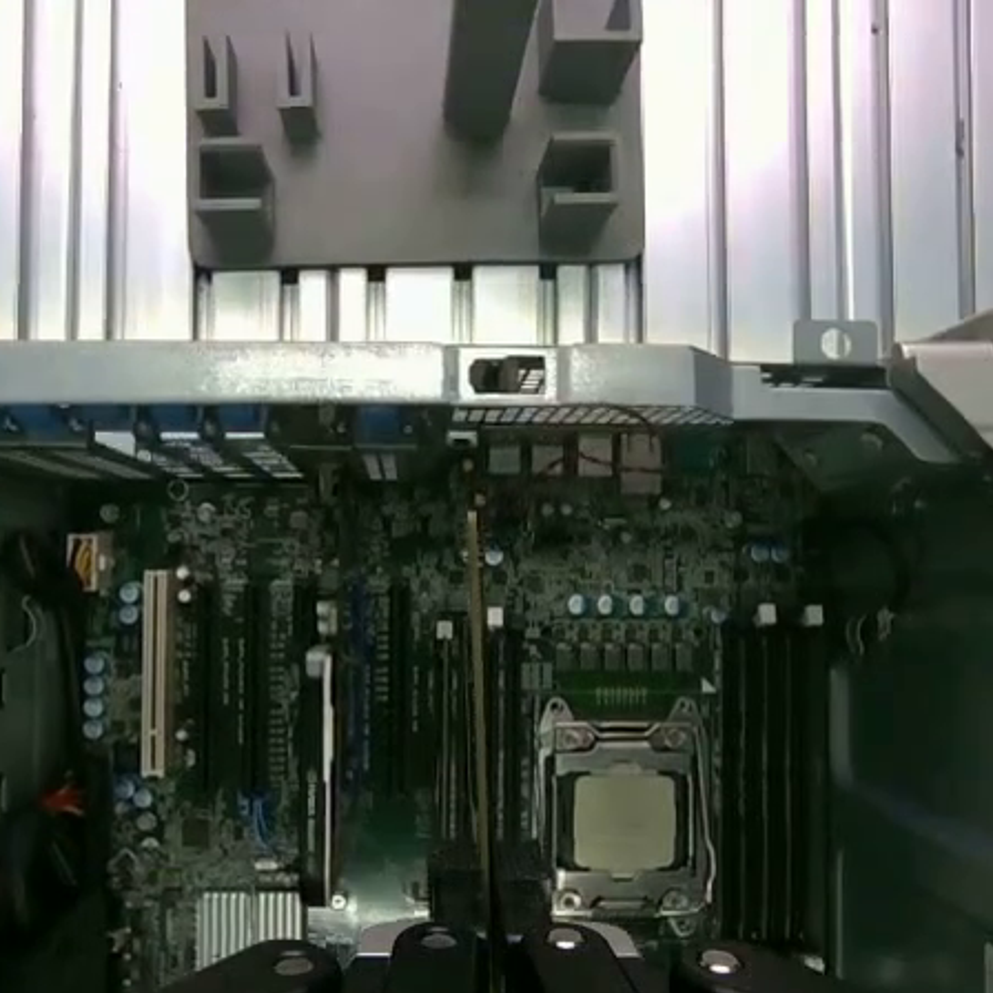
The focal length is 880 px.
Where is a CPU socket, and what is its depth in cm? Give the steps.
Position in the image: (621, 785)
Opposite edges: (626, 723), (626, 916)
Span in pixels = 916 - 723 = 193 px
Physical span: about 8.3 cm
Distance = focal length * physical span / span in pixels = 880 * 8.3 / 193 = 37.8 cm
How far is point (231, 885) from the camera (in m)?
0.375
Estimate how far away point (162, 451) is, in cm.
30.0
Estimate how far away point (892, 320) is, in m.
0.407
